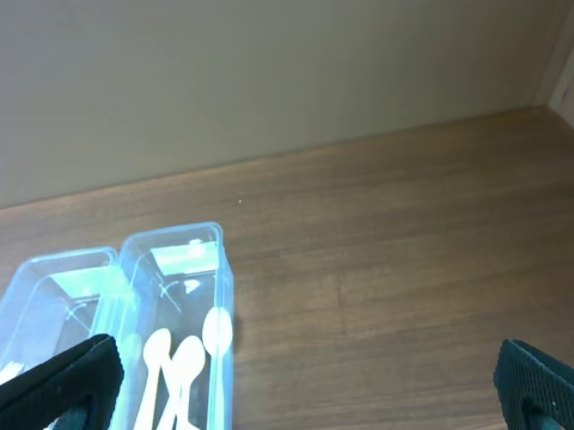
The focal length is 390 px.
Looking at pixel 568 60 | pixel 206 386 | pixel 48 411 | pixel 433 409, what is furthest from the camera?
pixel 568 60

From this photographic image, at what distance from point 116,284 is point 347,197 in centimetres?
36.3

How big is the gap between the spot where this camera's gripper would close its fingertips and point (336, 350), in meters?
0.402

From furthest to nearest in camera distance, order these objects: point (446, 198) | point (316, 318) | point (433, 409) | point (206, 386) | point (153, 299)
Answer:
point (446, 198)
point (153, 299)
point (316, 318)
point (206, 386)
point (433, 409)

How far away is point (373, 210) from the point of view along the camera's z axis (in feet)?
2.006

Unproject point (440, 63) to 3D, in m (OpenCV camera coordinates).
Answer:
(0.259, -0.254, 0.635)

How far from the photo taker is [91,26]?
0.529 meters

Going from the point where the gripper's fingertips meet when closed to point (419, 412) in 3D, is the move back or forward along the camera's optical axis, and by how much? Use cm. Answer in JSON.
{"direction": "forward", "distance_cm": 31.6}

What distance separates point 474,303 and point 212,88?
19.49 inches

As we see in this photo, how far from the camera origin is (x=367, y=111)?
691mm

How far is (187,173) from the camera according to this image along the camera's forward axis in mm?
738

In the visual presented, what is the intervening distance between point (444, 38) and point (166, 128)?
0.478m

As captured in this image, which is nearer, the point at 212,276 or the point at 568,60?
the point at 212,276

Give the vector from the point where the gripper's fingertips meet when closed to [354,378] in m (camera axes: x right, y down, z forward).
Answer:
(0.074, 0.155, 0.351)

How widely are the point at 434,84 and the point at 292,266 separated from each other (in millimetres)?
408

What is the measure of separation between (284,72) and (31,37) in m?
0.347

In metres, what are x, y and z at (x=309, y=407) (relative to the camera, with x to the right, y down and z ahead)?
(0.025, 0.216, 0.432)

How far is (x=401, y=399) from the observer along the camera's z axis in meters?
0.422

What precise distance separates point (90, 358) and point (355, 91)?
0.640 metres

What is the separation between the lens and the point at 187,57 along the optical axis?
0.578 m

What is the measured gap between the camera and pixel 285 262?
571 mm

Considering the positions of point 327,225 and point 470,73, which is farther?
point 470,73

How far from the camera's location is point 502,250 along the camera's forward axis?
20.74 inches

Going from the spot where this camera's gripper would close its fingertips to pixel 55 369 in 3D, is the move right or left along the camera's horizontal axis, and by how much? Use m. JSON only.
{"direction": "left", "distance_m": 0.049}

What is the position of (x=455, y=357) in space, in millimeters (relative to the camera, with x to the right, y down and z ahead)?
(197, 167, 442)

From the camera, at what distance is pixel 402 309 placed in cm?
49.2
